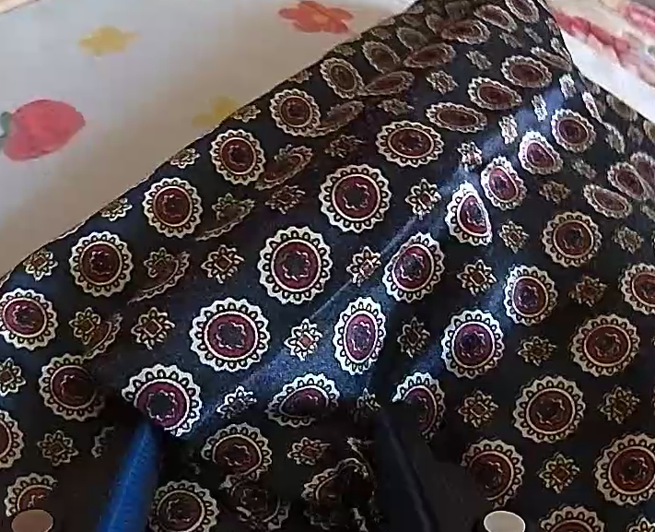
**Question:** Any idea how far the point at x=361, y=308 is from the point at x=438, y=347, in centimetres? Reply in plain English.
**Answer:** About 2.2 cm apart.

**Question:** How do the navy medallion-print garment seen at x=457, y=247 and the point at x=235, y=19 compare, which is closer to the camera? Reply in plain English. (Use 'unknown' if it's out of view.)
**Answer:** It looks like the navy medallion-print garment seen at x=457, y=247 is nearer.

